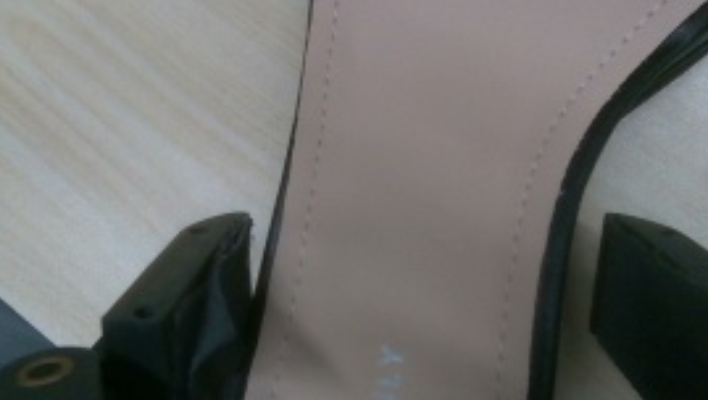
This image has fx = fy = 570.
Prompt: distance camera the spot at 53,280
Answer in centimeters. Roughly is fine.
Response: The depth is 15 centimeters.

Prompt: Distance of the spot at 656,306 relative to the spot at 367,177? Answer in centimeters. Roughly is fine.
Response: About 5 centimeters apart.

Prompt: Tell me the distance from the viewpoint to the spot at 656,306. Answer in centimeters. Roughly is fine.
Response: Looks like 8 centimeters.

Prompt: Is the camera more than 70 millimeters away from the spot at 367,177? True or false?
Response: True.

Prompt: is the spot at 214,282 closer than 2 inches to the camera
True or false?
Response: False.

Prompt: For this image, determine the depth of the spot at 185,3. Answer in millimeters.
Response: Looks like 131 millimeters.

